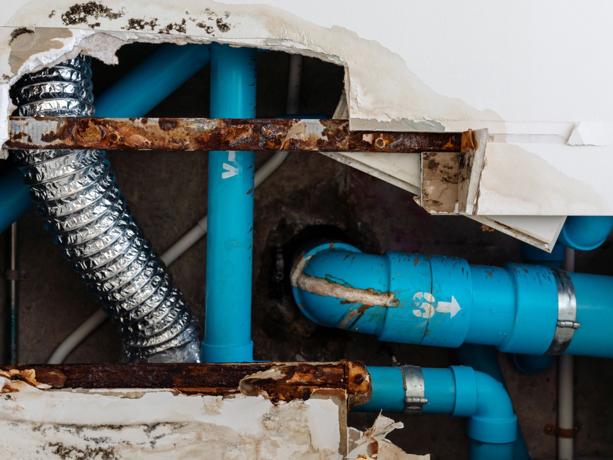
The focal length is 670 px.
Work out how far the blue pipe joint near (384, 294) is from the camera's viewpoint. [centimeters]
Estimated at 91.8 cm.
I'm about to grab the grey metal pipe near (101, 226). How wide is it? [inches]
It's about 3.9 in across.
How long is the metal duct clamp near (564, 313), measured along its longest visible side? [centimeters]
close to 11.5 cm
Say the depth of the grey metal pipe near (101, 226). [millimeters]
821 mm or so.
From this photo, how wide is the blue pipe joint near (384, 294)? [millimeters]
I'd put it at 120 mm.
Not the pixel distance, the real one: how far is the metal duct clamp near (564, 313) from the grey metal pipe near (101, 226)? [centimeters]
roughly 64.5 cm
